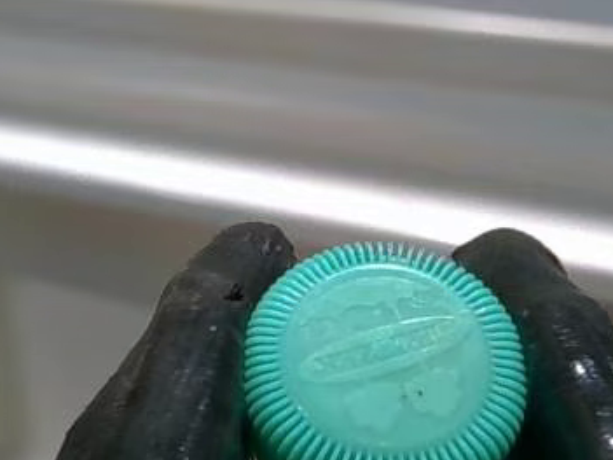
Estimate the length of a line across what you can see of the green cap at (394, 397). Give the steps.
Real span ≈ 2.8 cm
Edges: (247, 397), (524, 397)
Span in pixels = 524 - 247 = 277 px
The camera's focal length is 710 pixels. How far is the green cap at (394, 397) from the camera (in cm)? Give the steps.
Distance from the camera = focal length × real span / span in pixels = 710 × 2.8 / 277 = 7.2 cm
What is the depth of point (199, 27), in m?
0.155
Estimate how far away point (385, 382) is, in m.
0.070
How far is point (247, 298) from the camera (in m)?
0.079
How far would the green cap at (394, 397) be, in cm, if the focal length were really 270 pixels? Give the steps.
Distance from the camera = focal length × real span / span in pixels = 270 × 2.8 / 277 = 2.7 cm
